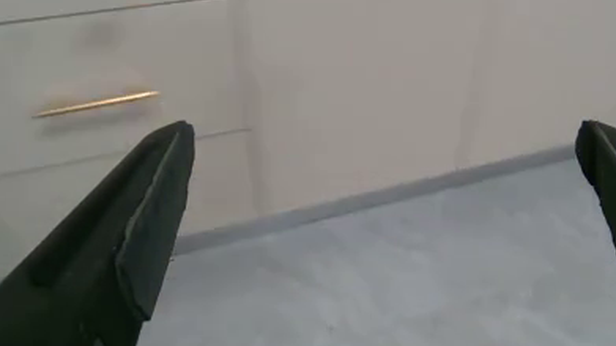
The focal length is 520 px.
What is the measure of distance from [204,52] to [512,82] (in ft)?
1.963

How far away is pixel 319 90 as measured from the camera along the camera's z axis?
0.841 metres

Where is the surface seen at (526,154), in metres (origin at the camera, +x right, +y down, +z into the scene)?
(0.514, -0.042, 1.157)

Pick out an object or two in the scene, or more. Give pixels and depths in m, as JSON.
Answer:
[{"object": "drawers", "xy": [48, 29], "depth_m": 0.644}]

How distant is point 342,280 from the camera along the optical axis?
0.994m

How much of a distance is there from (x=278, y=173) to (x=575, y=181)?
699 millimetres

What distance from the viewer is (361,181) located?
3.395 ft

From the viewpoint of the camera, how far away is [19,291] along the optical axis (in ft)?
0.266

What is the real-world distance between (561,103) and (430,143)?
0.317 m

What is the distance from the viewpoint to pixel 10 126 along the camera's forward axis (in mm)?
720

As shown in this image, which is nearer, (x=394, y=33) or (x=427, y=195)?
(x=394, y=33)

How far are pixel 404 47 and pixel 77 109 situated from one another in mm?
502

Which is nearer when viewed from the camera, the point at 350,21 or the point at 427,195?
the point at 350,21

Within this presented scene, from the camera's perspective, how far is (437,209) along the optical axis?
1.088m

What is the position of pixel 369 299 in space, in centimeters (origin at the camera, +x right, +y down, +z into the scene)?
(11.8, 23.7, 96.5)

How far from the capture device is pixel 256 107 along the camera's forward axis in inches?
32.47

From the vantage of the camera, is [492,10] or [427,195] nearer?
[492,10]

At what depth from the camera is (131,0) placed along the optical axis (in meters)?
0.651
